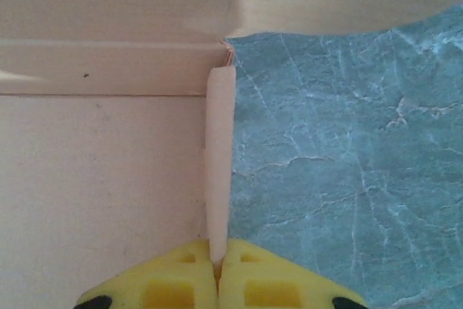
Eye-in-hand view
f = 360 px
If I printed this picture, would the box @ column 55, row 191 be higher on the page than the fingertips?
Yes.

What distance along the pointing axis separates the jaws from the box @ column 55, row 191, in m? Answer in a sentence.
Moving straight along its axis, the tool tip reaches the level of the box @ column 55, row 191 after 0.026 m.

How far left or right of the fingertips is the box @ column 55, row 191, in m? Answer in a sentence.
The lateral move that lines the hand up with the box @ column 55, row 191 is 0.055 m left.

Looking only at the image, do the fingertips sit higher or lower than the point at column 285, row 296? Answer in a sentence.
The fingertips are higher in the image.

